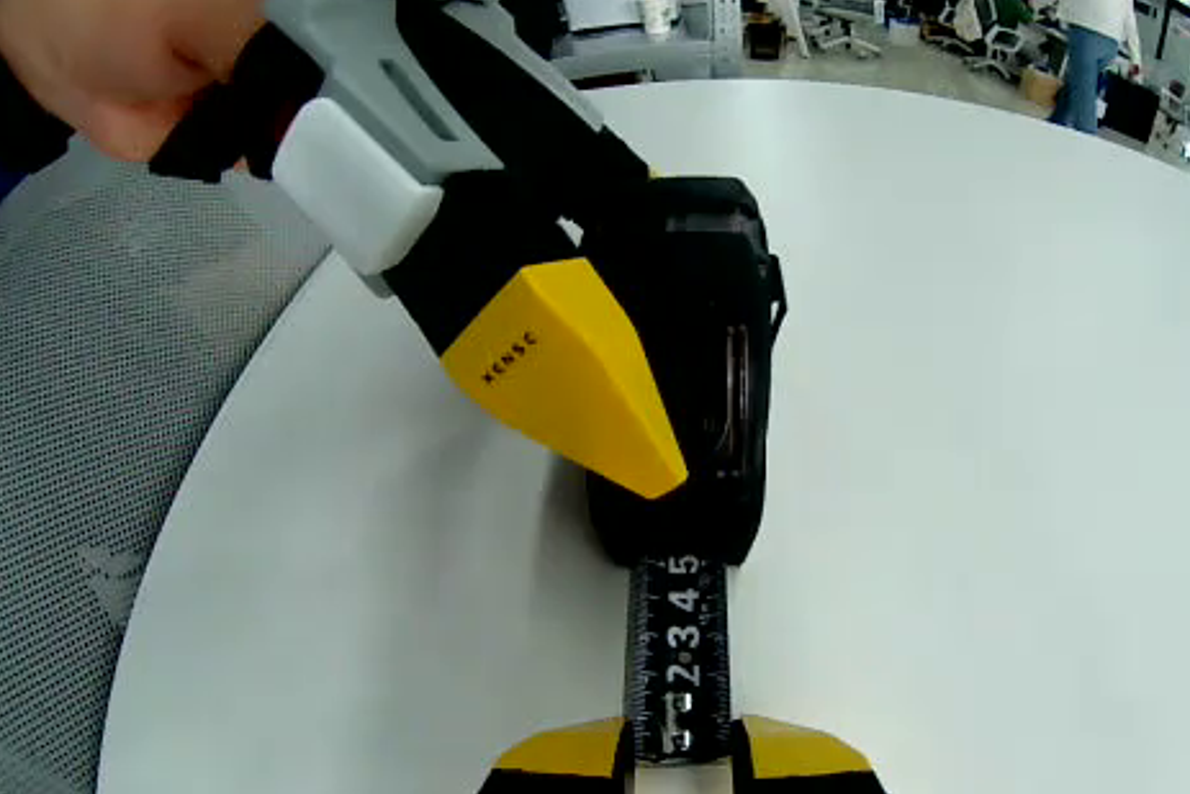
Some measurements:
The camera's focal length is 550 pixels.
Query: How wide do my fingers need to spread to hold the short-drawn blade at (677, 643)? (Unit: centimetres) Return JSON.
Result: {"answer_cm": 2.2}
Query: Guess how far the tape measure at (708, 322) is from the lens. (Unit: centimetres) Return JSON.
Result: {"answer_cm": 11.2}
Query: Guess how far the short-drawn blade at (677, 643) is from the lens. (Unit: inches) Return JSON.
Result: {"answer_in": 4.6}
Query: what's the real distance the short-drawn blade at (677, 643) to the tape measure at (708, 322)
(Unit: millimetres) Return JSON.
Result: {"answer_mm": 71}
